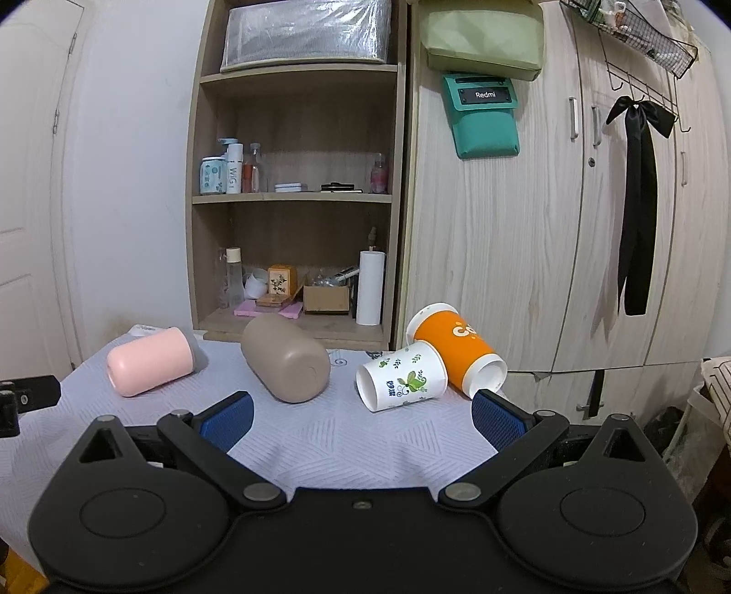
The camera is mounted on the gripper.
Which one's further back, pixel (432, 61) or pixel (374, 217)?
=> Pixel (374, 217)
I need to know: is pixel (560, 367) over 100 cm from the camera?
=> No
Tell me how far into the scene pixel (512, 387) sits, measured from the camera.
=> Approx. 75.6 cm
